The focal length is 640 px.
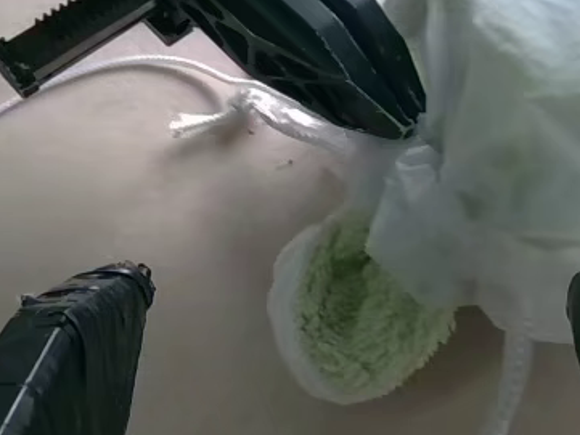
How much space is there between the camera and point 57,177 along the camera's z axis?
225 millimetres

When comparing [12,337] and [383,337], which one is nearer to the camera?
[12,337]

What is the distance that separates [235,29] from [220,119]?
8.3 centimetres

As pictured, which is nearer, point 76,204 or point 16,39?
point 16,39

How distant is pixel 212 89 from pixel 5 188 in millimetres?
83

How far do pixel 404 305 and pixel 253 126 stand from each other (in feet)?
0.370

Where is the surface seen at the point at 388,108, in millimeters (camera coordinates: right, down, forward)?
(21, -24, 141)

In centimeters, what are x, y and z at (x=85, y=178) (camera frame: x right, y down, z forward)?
(-7.2, -1.4, 22.3)

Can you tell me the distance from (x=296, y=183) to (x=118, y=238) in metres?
0.061

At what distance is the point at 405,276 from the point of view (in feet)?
0.438

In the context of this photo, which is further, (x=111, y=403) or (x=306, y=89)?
(x=306, y=89)

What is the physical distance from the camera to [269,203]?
206mm

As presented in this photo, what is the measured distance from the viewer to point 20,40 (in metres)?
0.145

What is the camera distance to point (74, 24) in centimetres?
14.7

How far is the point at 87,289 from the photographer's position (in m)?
0.083

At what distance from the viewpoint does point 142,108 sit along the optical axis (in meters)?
0.238

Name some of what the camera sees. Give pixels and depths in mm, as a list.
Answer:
- towel (355, 312): 138 mm

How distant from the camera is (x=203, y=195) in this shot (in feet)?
0.697
